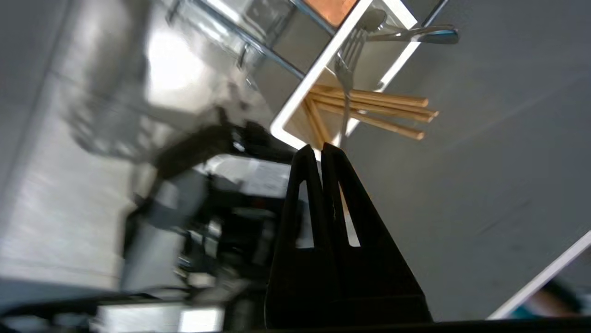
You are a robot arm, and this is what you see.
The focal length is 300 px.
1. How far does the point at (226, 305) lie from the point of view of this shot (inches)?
Around 17.9 inches.
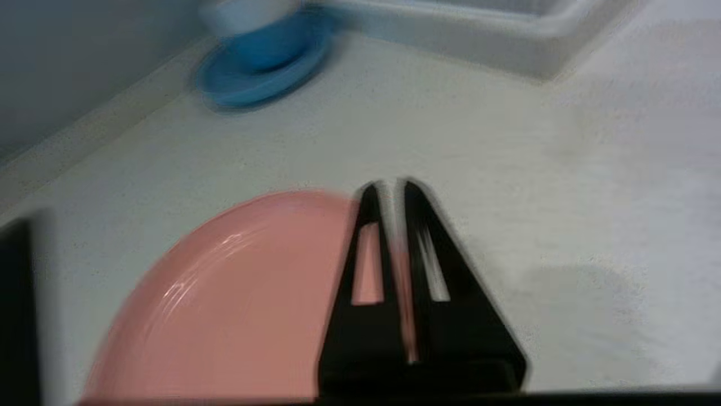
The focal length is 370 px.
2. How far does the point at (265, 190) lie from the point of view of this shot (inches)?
Around 12.8 inches.
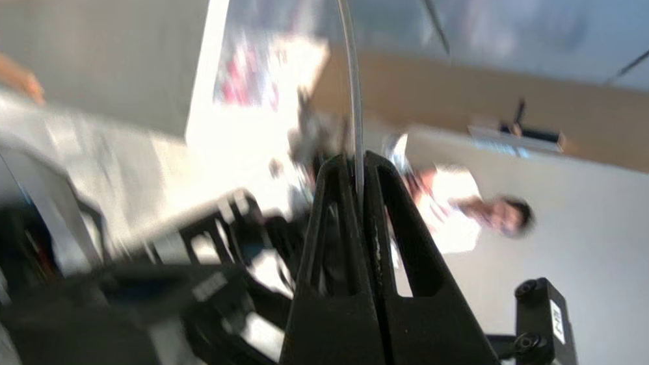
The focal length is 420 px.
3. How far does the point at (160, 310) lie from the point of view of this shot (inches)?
Around 15.0 inches.
